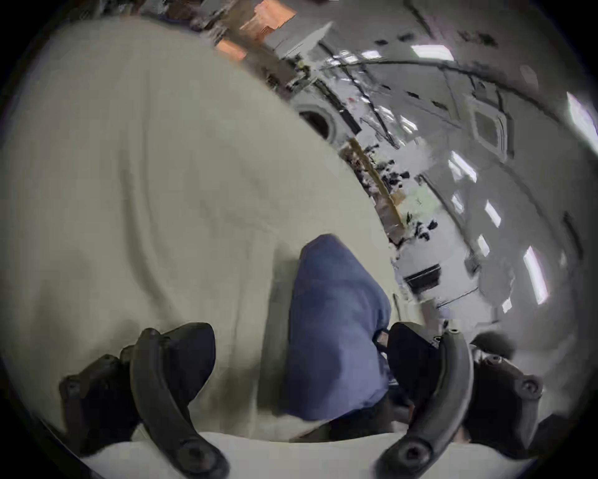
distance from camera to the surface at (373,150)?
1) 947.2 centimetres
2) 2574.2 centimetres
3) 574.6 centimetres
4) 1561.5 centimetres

3

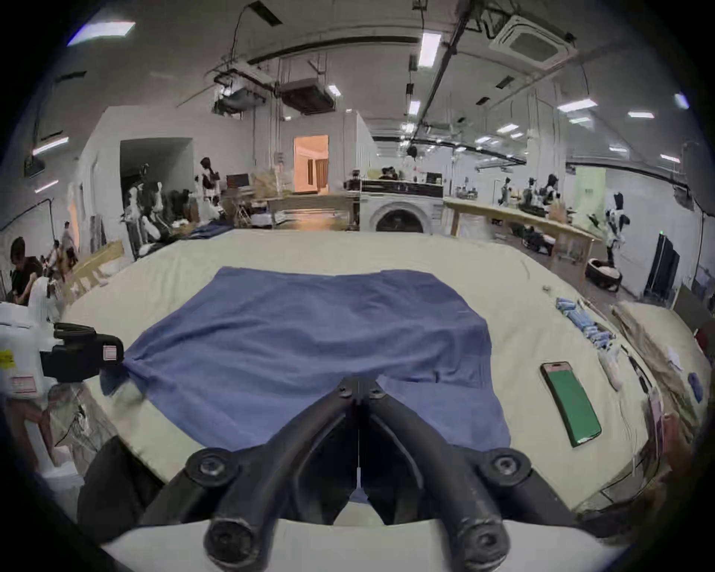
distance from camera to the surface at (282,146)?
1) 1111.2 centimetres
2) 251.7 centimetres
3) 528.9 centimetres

3

